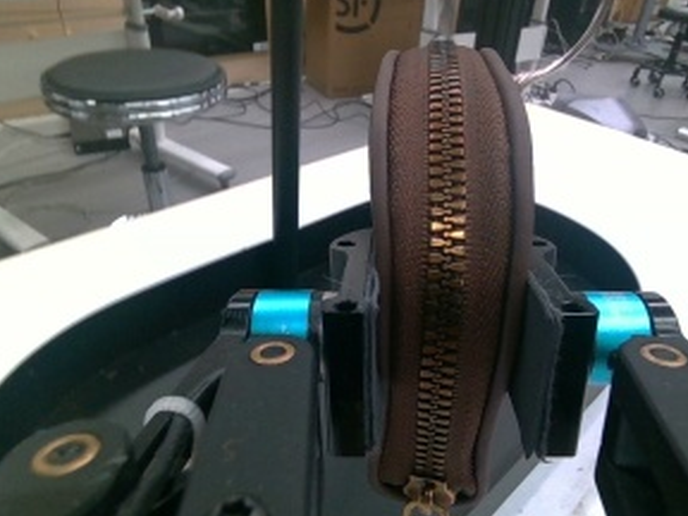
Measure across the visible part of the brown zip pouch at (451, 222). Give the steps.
True size ≈ 8.6 cm
Endpoints: (451, 41), (451, 505)
Size in the image = 505 − 41 = 464 px
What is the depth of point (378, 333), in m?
0.09
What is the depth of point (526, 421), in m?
0.09
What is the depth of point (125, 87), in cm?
87.4
